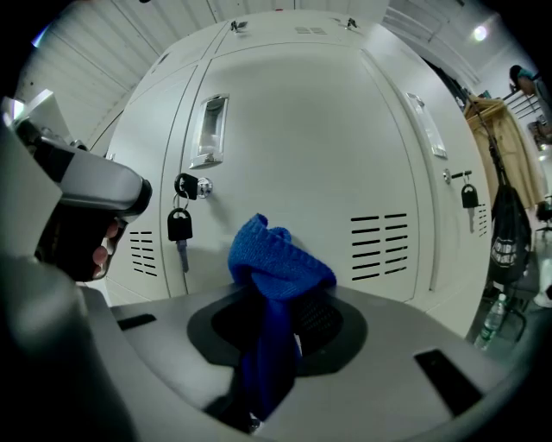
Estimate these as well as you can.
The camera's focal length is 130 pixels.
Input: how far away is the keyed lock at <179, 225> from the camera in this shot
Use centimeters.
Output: 8.6
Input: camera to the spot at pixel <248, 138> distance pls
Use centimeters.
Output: 11.8
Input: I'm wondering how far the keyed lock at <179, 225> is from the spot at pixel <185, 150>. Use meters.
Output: 0.101
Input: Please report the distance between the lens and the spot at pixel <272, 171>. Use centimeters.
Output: 11.4
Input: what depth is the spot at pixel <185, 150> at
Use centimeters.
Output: 12.6
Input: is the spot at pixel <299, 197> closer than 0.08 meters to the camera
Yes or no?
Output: No
